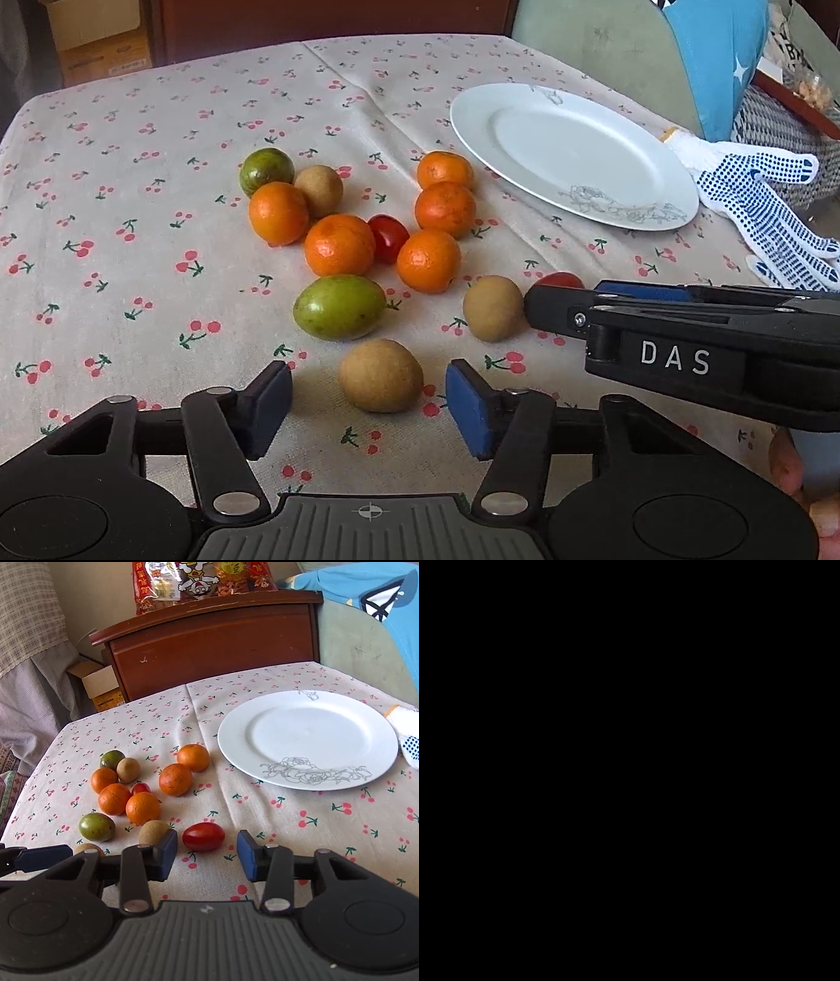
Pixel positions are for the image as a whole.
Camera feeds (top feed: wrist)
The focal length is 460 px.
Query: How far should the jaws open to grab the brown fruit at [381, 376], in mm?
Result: 30 millimeters.
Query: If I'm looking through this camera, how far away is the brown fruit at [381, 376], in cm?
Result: 14.9 centimeters.
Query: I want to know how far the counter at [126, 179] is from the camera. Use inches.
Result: 9.6 inches.
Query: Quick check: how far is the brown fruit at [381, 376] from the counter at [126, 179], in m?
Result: 0.198 meters.
